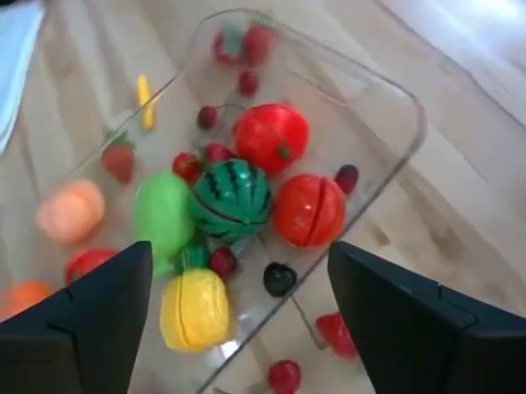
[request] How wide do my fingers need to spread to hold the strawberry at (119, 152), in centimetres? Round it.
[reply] 3cm
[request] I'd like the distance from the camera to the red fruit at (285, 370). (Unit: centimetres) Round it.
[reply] 24cm
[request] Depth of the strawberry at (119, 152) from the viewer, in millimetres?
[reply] 327mm
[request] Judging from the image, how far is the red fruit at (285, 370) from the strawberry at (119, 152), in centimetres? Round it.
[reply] 23cm
